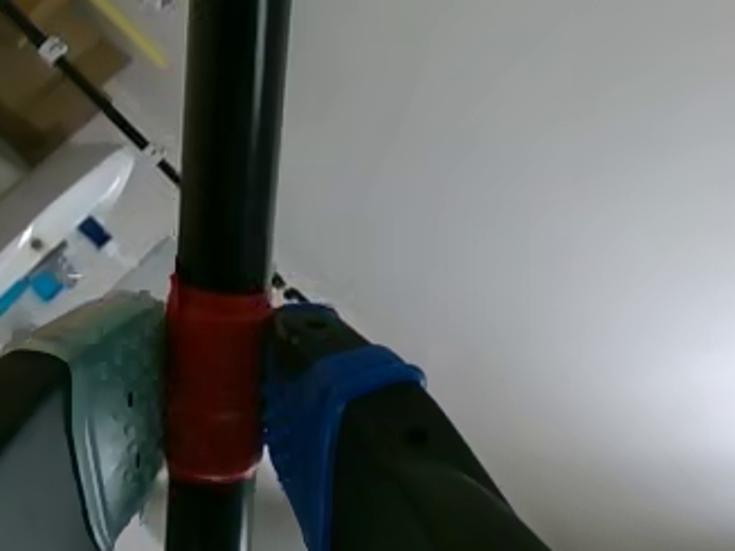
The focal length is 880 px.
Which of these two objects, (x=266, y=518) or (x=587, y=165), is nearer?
(x=587, y=165)

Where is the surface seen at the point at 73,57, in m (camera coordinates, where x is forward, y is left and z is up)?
(2.225, 0.759, 0.562)

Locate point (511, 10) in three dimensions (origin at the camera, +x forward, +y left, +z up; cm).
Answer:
(153.4, -24.2, 45.2)

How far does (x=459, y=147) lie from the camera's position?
6.031 ft

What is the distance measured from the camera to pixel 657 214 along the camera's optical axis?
1.639 m

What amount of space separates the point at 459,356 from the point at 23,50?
4.573 ft

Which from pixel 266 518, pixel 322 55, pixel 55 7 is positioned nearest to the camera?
pixel 322 55

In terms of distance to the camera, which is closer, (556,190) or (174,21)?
(556,190)

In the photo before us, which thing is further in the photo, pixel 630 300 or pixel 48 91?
pixel 48 91

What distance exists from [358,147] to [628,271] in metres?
0.660

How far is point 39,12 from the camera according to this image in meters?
2.080

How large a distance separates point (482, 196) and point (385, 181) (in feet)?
0.873

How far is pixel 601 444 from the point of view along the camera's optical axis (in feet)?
7.401

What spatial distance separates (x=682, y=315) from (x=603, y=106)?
483 mm

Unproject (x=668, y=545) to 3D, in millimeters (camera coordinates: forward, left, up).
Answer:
(2385, -801, -722)

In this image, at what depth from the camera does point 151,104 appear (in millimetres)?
2414

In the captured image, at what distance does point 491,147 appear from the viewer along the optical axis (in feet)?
5.849

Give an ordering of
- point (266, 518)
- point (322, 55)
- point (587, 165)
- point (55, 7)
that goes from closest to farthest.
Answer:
point (587, 165) → point (322, 55) → point (55, 7) → point (266, 518)

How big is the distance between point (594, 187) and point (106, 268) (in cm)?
137.6

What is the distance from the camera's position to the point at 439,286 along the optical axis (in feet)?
7.314

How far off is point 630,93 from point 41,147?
146.7 centimetres

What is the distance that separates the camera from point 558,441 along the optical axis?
237.1cm

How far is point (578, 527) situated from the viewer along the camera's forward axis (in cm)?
261.4
